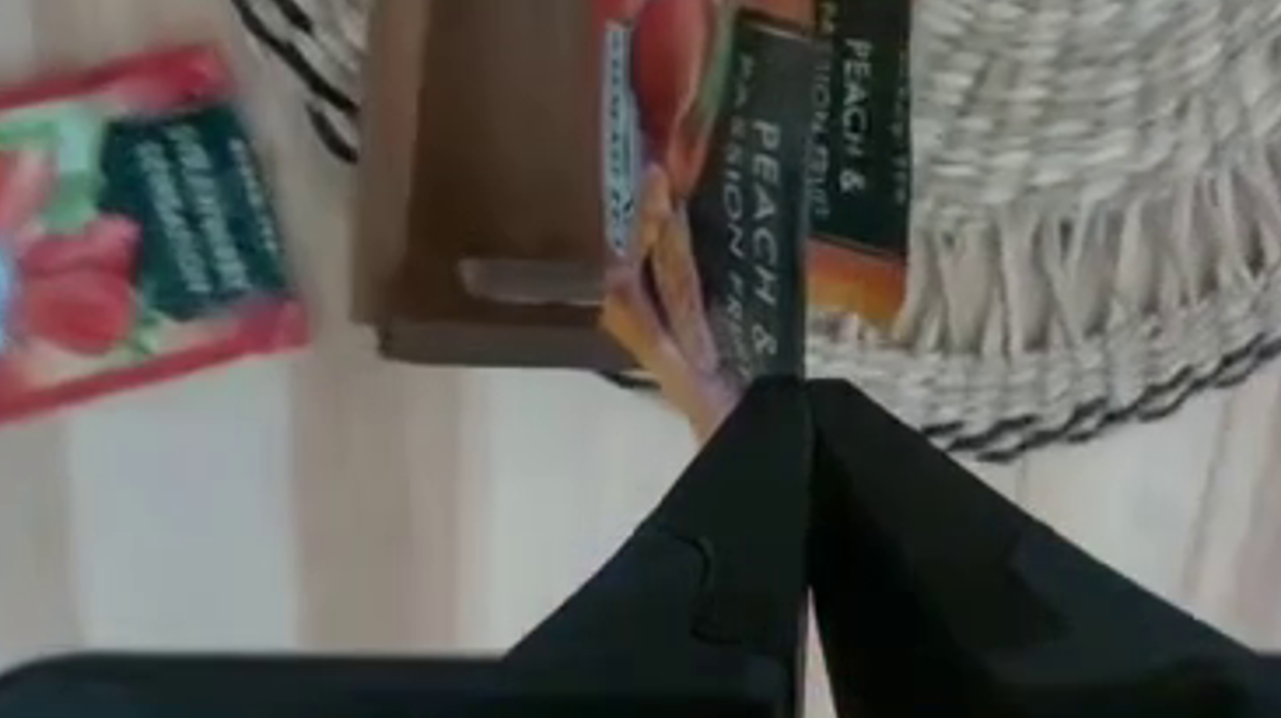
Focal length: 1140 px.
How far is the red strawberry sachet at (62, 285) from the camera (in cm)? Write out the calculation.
Real size ≈ 6.1 cm
Edge pixels: (9, 93), (93, 397)
Size in pixels = sqrt((93 - 9)^2 + (397 - 93)^2) = 315 px
Distance from the camera = focal length * real size / size in pixels = 1140 * 6.1 / 315 = 22.1 cm
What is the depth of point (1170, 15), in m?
0.268
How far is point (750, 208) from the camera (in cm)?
12.5
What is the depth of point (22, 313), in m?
0.217
